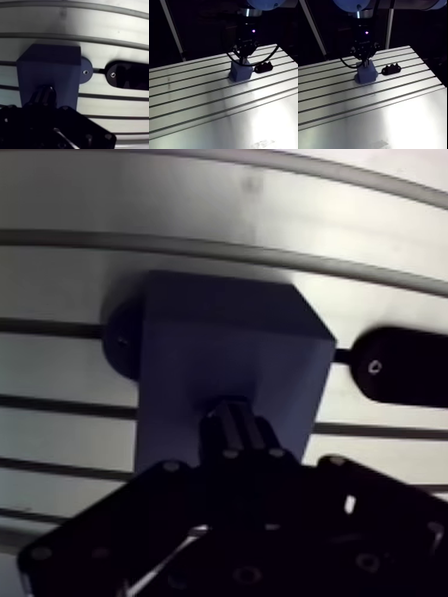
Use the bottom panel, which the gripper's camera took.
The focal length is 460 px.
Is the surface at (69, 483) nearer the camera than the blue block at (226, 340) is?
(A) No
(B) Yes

(A) No

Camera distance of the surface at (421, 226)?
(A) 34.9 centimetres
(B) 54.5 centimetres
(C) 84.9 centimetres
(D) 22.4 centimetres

(D) 22.4 centimetres

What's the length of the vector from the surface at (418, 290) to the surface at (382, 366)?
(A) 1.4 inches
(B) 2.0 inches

(B) 2.0 inches

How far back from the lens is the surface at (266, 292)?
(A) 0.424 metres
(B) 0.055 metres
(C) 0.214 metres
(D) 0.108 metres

(C) 0.214 metres

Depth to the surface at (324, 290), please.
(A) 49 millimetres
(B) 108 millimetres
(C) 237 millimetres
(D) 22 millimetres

(C) 237 millimetres

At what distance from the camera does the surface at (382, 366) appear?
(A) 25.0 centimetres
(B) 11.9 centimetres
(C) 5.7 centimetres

(A) 25.0 centimetres

